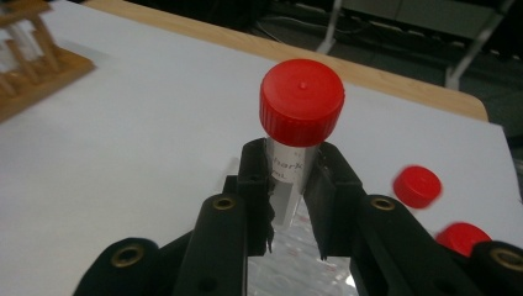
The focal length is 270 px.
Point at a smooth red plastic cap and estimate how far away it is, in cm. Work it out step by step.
Location: (302, 93)
Opposite edges: (302, 59), (302, 146)
Size in the image = 146 - 59 = 87 px
True size ≈ 2.0 cm
Distance from the camera = focal length · true size / size in the image = 270 · 2.0 / 87 = 6.2 cm
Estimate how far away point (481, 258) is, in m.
0.055
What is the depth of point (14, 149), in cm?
28.7
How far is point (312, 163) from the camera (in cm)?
8.3
